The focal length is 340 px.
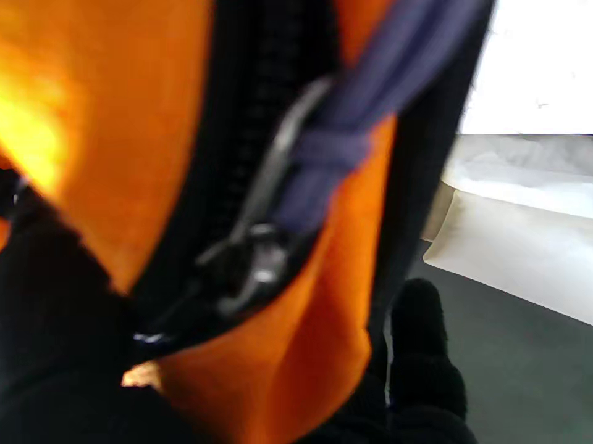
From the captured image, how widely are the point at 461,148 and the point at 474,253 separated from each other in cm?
18.9

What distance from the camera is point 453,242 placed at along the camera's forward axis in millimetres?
617

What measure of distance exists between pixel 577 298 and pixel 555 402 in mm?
142

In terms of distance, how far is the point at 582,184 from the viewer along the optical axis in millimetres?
521

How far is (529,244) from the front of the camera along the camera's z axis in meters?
0.553

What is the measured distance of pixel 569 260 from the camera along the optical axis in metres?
0.518

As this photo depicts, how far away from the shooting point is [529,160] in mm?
571

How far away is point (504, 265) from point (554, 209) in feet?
0.346

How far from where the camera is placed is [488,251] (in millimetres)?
581

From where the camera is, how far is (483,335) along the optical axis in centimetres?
53.4

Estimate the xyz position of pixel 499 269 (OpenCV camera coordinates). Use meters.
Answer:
(0.315, 0.076, 0.563)

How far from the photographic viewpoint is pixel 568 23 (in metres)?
0.261

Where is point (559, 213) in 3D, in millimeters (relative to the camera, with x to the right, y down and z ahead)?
(388, -11, 545)

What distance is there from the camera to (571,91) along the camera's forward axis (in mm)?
320

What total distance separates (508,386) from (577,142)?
0.365m

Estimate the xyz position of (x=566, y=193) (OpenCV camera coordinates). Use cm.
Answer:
(38.8, -4.1, 53.2)

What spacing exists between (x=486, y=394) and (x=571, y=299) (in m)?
0.176

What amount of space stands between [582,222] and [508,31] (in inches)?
14.67
